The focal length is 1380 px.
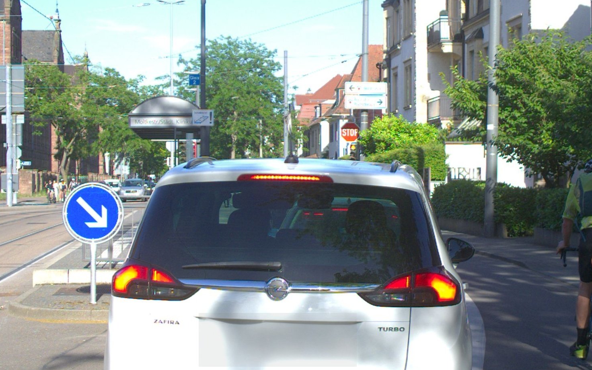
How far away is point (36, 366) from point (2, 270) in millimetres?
11967

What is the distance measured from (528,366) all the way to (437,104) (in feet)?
183

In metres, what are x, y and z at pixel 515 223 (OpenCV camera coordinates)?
(5.44, 0.96, 34.26)

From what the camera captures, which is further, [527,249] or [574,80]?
[574,80]

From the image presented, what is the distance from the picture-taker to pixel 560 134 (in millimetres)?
34161

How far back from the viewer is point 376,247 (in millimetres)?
6228

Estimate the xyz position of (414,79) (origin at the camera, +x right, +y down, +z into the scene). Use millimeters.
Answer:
(6134, -5451, 71512)

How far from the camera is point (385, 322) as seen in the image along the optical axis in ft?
20.3

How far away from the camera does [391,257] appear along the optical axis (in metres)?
6.29

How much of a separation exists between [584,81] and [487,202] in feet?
13.2

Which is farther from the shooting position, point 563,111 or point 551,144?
point 551,144

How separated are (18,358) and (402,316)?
6143 millimetres

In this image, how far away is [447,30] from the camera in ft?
214

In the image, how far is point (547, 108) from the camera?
3345 centimetres

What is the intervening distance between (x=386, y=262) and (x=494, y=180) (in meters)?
33.7

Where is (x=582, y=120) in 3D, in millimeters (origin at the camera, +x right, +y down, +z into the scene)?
(6241, -1393, 30148)

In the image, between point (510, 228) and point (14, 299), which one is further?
point (510, 228)

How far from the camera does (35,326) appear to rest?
14169 millimetres

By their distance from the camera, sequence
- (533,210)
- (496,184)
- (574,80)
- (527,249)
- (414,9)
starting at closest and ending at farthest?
(527,249) → (574,80) → (533,210) → (496,184) → (414,9)

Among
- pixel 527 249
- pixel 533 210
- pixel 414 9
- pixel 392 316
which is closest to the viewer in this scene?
pixel 392 316

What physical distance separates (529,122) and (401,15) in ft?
137

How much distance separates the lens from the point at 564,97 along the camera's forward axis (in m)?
30.2

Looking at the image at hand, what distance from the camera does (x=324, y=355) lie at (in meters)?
6.23
